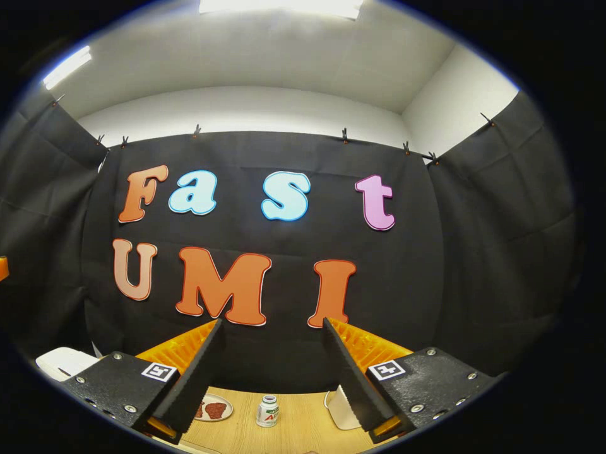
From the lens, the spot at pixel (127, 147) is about 80.7 cm away.
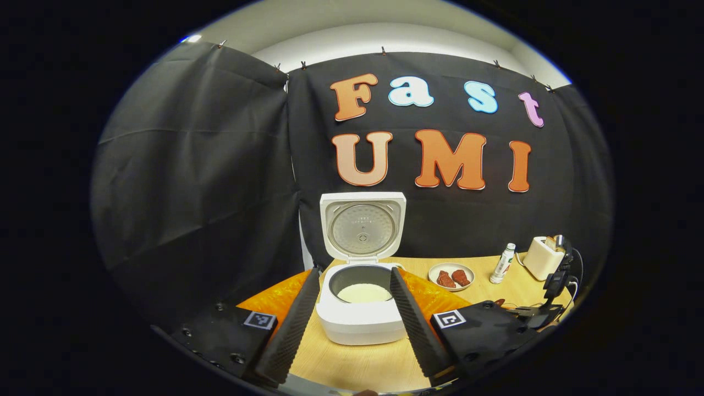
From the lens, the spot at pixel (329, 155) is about 96.1 cm away.
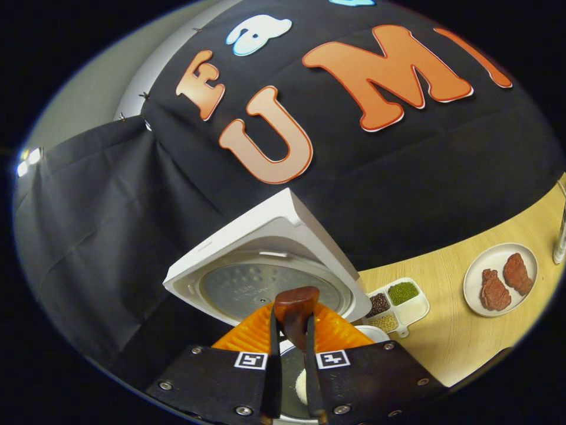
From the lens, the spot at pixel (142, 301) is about 41.9 cm away.
